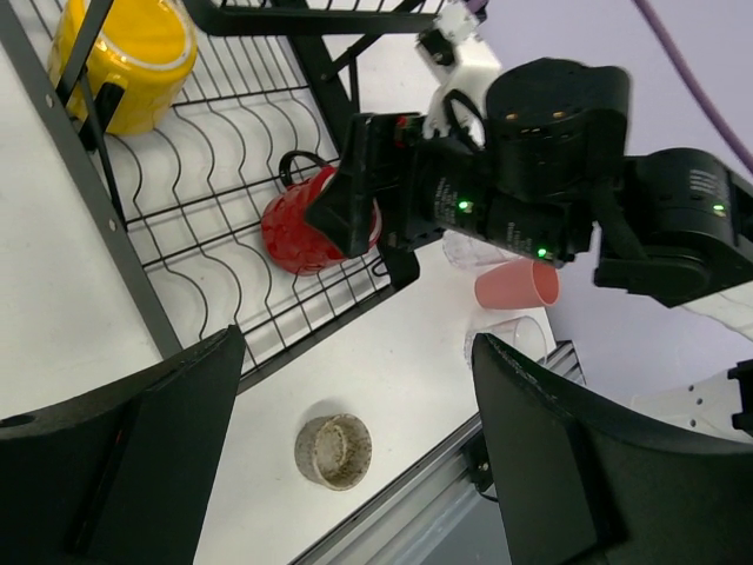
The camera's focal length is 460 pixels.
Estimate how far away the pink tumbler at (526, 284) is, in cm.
66.0
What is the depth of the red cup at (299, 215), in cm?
44.5
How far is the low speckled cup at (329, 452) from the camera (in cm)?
47.2
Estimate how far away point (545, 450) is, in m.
0.086
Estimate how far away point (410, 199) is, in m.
0.324
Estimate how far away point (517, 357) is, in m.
0.117
